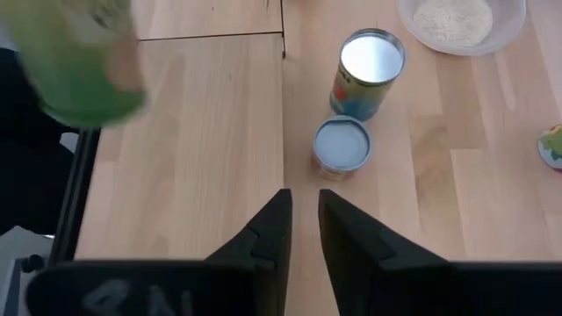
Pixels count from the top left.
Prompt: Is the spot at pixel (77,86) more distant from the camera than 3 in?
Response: yes

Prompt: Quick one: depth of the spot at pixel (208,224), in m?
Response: About 0.30 m from the camera.

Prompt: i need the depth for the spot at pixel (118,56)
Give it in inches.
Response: 7 in or so.

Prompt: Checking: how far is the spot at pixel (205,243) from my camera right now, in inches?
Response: The depth is 12 in.

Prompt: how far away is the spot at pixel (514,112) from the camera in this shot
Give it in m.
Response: Its depth is about 0.36 m.

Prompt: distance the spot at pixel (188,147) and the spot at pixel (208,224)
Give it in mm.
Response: I get 94 mm.

